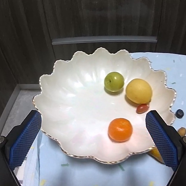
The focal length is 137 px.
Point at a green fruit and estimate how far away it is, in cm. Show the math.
Pixel: (114, 81)
Endpoints: (103, 81), (124, 82)
Apparent size = √((124 − 103)² + (82 − 81)²) = 21 px
Actual size ≈ 4.7 cm
Distance = focal length × actual size ÷ apparent size = 137 × 4.7 ÷ 21 = 30.7 cm
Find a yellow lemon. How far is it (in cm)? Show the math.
Pixel: (139, 90)
Endpoints: (139, 78), (139, 104)
Apparent size = 104 − 78 = 26 px
Actual size ≈ 5.6 cm
Distance = focal length × actual size ÷ apparent size = 137 × 5.6 ÷ 26 = 29.5 cm
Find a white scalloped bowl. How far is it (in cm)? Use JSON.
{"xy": [72, 100], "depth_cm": 31.7}
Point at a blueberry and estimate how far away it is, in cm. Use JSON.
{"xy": [180, 113], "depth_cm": 26.2}
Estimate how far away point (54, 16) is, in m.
0.627
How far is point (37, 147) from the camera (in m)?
0.229
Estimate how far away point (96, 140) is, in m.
0.238
